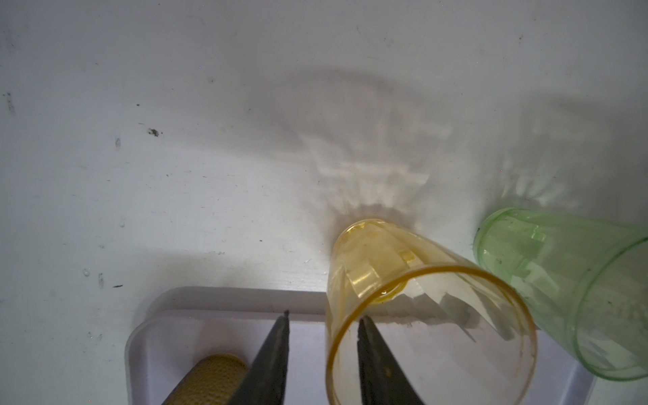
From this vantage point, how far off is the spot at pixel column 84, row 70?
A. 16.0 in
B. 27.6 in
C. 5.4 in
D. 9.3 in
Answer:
C.
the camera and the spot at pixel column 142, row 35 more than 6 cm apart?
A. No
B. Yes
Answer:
B.
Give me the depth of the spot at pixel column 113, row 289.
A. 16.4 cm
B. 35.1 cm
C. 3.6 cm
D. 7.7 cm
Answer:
A.
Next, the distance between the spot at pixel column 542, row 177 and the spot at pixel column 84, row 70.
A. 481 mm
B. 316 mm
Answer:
B.
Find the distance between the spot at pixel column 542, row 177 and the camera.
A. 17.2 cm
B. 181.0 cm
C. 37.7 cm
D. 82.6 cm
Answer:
A.
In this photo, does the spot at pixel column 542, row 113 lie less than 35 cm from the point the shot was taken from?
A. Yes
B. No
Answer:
A.
